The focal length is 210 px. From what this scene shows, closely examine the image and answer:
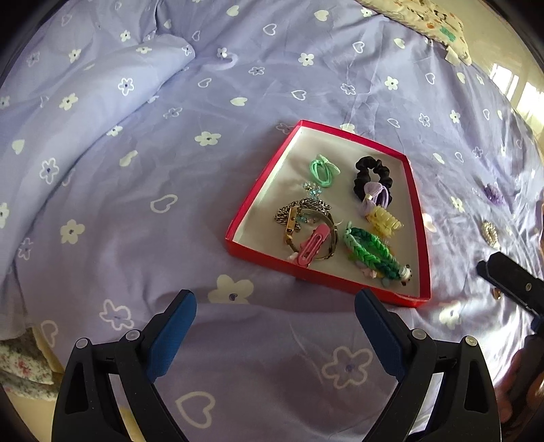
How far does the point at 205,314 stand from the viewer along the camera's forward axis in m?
0.176

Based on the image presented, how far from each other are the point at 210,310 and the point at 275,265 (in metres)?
0.075

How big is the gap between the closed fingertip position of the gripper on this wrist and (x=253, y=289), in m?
0.075

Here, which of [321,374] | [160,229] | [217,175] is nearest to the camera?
[321,374]

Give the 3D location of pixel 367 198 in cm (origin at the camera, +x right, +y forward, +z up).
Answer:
(11.8, 25.2, 4.5)

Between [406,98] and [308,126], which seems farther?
[406,98]

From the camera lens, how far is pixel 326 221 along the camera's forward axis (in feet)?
0.784

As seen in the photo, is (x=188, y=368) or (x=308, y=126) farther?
(x=308, y=126)

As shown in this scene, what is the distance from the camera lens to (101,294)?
0.165 meters

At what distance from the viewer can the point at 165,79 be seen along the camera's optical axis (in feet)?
1.315

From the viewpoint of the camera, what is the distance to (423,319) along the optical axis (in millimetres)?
165

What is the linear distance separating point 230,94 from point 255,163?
0.847 ft

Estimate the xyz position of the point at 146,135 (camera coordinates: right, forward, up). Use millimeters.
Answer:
(-243, 313, 184)

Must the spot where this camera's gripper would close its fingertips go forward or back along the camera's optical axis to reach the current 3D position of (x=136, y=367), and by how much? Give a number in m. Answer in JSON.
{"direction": "back", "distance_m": 0.083}

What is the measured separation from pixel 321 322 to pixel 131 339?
0.145 metres

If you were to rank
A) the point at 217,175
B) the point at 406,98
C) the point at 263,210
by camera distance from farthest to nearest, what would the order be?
the point at 406,98
the point at 217,175
the point at 263,210

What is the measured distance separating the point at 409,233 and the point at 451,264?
0.273 feet

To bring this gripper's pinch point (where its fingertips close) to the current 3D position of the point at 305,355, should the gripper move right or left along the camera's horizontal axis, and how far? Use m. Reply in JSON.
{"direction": "right", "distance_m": 0.025}

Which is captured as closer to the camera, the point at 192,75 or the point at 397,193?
the point at 397,193

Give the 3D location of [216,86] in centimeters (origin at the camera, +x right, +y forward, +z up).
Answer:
(-14.7, 41.9, 36.6)

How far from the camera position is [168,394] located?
5.18 inches

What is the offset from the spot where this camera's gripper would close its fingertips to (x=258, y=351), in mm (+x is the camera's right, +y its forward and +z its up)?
(-14, 29, -65)

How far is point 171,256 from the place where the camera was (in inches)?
7.99

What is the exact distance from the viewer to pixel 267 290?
20.0 centimetres

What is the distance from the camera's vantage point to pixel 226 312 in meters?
0.176

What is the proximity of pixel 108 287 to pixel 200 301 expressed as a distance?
11.1cm

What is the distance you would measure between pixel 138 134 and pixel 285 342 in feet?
1.387
